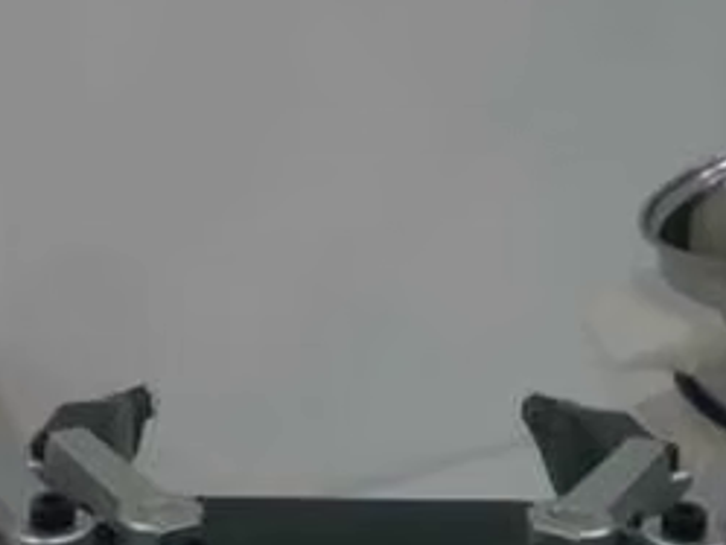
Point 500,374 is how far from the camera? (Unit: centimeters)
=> 76.1 centimeters
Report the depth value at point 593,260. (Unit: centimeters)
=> 74.1 centimeters
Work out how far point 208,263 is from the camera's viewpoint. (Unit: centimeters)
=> 74.7 centimeters
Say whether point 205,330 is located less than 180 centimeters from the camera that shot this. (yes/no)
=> yes
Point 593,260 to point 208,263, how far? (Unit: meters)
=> 0.294 meters
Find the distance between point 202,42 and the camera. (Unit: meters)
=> 0.711 meters
